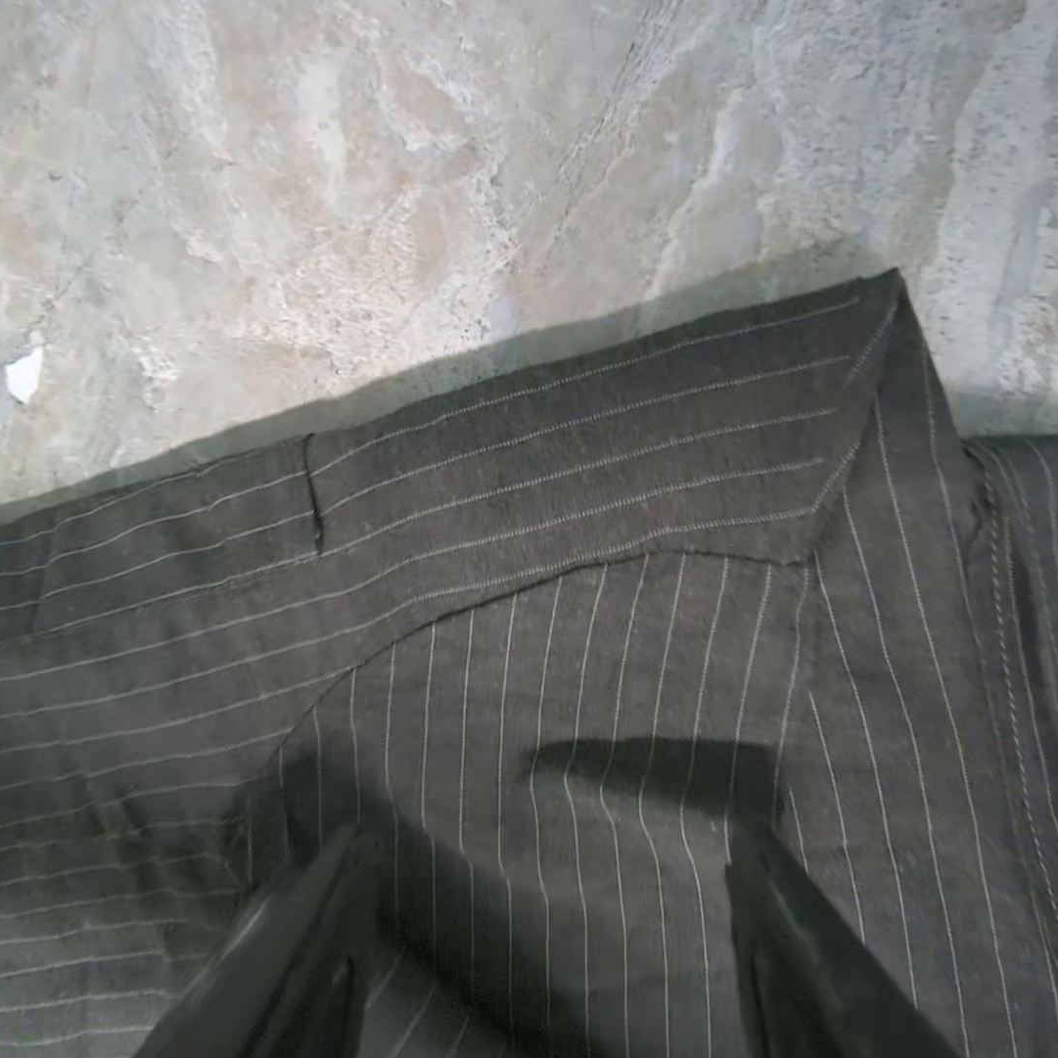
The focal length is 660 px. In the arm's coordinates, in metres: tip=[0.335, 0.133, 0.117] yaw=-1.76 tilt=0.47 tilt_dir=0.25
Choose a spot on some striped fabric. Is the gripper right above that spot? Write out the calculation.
Striped fabric: at (662, 593)
Going straight down, the gripper lands at: (608, 646)
Error right in the image ≈ 0.015 m
Error up in the image ≈ 0.016 m
Image right, in the arm's axes = (cos(yaw), sin(yaw)) = (cos(-1.76), sin(-1.76)) = (-0.188, -0.982)
Image up, in the arm's axes = (-sin(yaw), cos(yaw)) = (0.982, -0.188)
Move = error right × image right + error up × image up = 0.015 × (-0.188, -0.982) + 0.016 × (0.982, -0.188) = (0.013, -0.018) m
Target = tip + move = (0.335, 0.133) + (0.013, -0.018) = (0.348, 0.115) m
Distance to move = √(0.013² + (-0.018)²) = 0.022 m
Lined up (within 0.02 m)? 0.022 ≥ 0.02, so no
